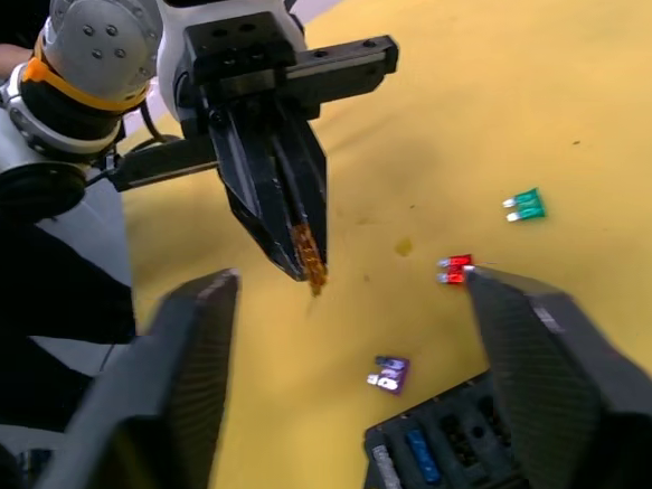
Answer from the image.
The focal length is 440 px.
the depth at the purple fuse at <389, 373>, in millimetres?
219 millimetres
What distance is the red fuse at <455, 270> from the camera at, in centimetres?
23.9 centimetres
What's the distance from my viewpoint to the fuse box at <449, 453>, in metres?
0.171 metres
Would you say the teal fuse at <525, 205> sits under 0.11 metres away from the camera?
no
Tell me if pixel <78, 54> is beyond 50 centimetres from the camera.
no
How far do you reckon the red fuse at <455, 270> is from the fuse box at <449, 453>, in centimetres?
9.8 centimetres
